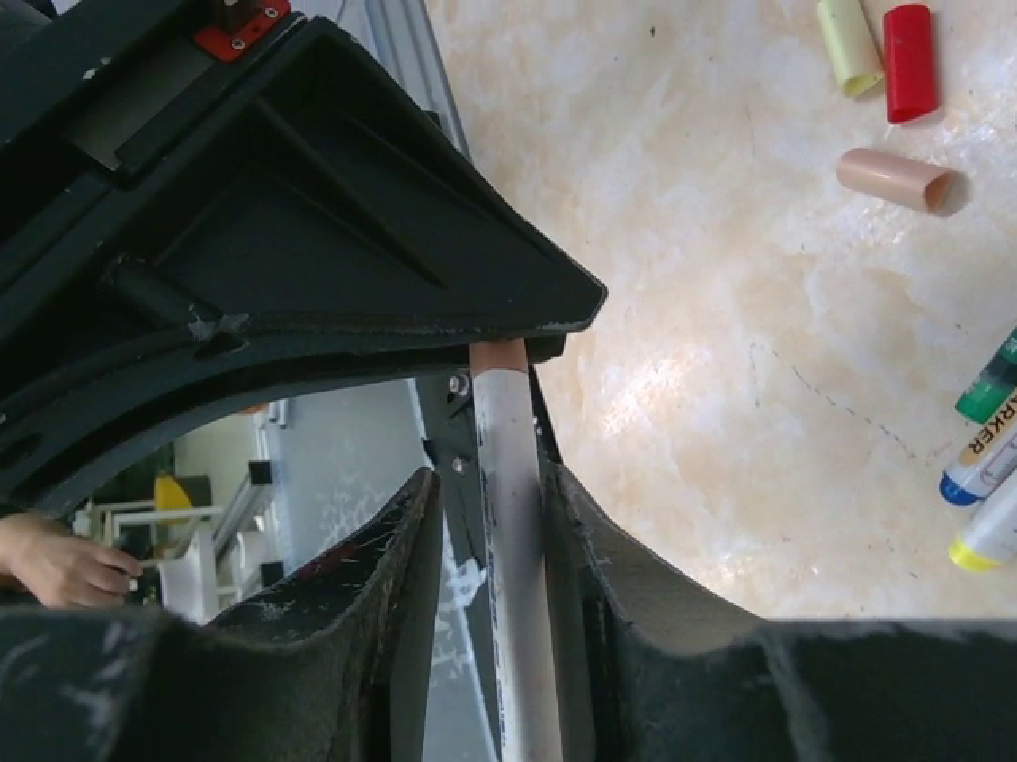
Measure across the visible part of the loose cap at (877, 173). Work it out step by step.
True span ≈ 3.1 cm
Opposite edges: (837, 161), (945, 193)
Span in the image = √((945 − 837)² + (193 − 161)²) = 113 px
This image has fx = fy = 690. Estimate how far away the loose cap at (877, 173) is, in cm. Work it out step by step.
Distance = focal length × true span / span in the image = 690 × 3.1 / 113 = 18.9 cm
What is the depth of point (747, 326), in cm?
25.2
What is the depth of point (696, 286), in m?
0.272
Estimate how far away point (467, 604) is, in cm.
41.5
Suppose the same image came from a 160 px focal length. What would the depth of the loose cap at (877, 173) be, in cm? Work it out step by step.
Distance = focal length × true span / span in the image = 160 × 3.1 / 113 = 4.4 cm
